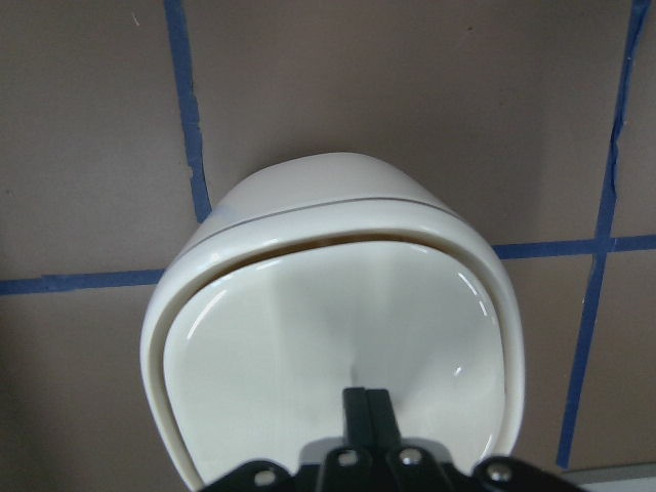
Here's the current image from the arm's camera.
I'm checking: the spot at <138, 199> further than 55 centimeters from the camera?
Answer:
Nope
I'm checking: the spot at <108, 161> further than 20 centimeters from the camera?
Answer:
Yep
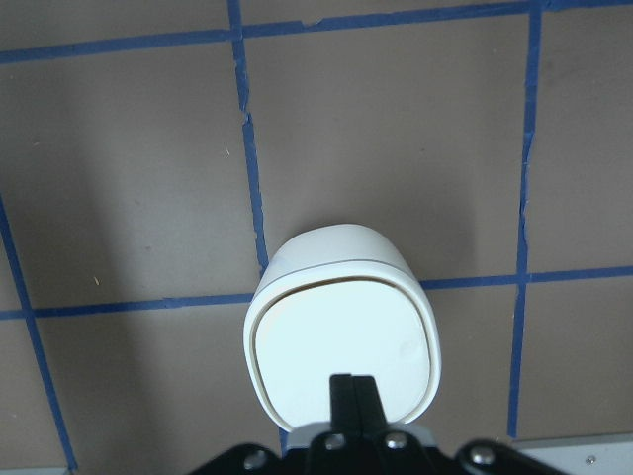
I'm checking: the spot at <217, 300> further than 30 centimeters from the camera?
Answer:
Yep
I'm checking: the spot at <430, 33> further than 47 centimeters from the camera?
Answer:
Nope
